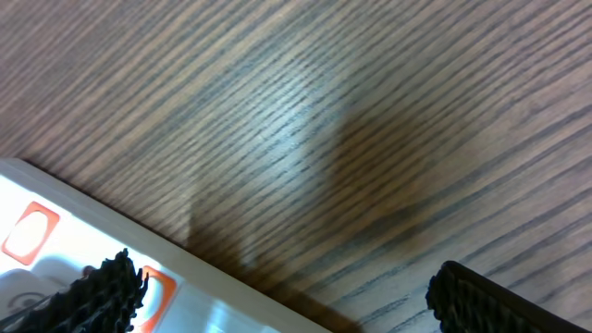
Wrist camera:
Let me know the depth of pixel <340, 131>.
Answer: Around 11.9cm.
Tell me if pixel <26, 118> is nearer to the camera than 9cm.
Answer: Nope.
Need depth of pixel <104, 18> from the camera.
Answer: Around 12.9cm.
